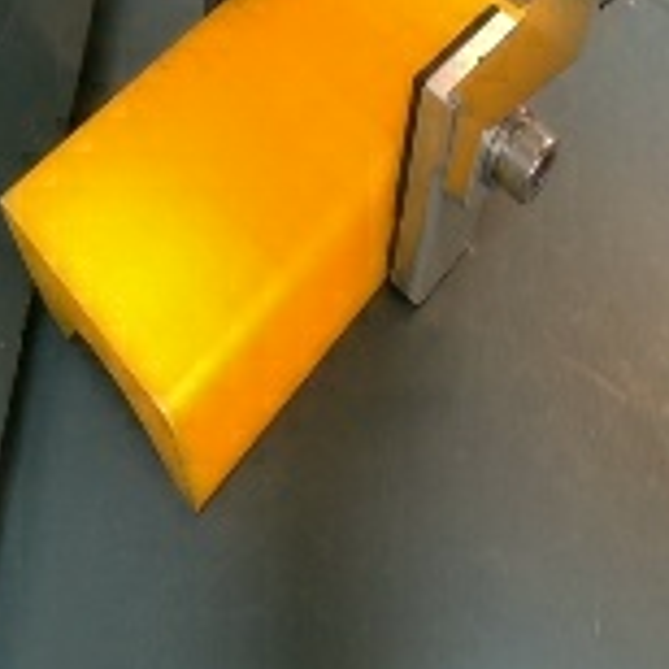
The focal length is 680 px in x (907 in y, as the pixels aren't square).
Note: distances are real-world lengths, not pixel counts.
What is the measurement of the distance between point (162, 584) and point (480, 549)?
0.054 m

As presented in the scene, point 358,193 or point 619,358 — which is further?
point 619,358

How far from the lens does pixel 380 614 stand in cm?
11.4

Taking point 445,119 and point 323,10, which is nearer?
point 445,119

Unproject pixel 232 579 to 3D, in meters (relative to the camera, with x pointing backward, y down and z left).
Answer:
(-0.116, 0.031, 0.017)

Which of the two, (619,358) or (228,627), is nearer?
(228,627)

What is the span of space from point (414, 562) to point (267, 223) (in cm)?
5.0

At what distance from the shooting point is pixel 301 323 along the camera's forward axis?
116 mm

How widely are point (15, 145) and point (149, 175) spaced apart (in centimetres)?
4.2

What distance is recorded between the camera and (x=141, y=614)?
11.3 cm

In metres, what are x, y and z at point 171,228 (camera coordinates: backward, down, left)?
(-0.109, -0.013, 0.027)

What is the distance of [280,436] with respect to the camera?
0.416 ft

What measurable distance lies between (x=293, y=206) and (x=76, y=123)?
2.97 inches

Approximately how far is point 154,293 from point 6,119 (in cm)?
5.8

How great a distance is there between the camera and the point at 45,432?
126mm

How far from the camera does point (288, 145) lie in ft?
0.382

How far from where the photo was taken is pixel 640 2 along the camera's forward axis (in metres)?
0.180

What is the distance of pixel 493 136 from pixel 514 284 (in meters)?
0.041

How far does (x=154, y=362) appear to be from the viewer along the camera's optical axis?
0.324 ft

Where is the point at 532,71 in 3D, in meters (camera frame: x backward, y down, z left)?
(-0.100, -0.029, -0.029)

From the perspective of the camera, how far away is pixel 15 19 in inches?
5.64
